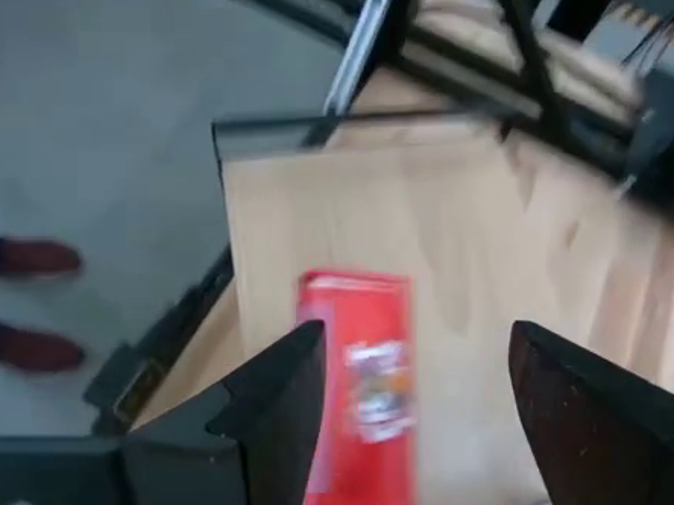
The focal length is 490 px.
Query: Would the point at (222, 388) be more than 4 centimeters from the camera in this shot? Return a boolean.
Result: true
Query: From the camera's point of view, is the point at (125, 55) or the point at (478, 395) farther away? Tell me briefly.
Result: That would be the point at (125, 55).
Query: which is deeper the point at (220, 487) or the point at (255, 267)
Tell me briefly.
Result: The point at (255, 267) is farther.
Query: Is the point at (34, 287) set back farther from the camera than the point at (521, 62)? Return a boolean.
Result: true
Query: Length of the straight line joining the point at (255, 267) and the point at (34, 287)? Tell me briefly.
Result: About 122.4 centimeters, straight-line.
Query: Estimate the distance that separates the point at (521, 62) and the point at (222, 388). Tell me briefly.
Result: Around 49.8 centimeters, point to point.
